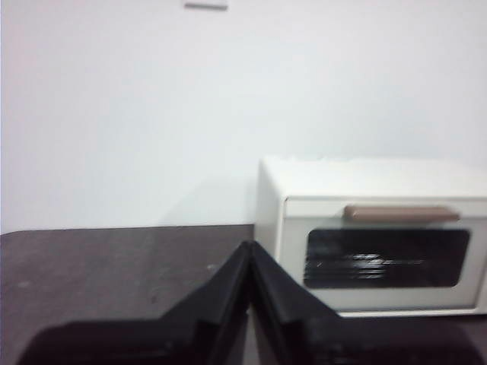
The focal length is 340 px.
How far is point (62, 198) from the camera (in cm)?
71.8
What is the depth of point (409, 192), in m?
0.435
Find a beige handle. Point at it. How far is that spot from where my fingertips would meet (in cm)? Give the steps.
Where the fingertips would meet: pixel (251, 265), depth ≈ 12.3 cm
Beige handle: pixel (358, 213), depth ≈ 39.9 cm
Forward = object depth - fingertip depth = 39.9 - 12.3 = 27.6 cm
Right of the fingertips ≈ 12.5 cm
Down from the fingertips ≈ 0.5 cm
Straight-line distance = sqrt(forward^2 + right^2 + down^2) = sqrt(27.6^2 + 12.5^2 + 0.5^2) = 30.3 cm
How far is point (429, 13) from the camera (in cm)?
72.1
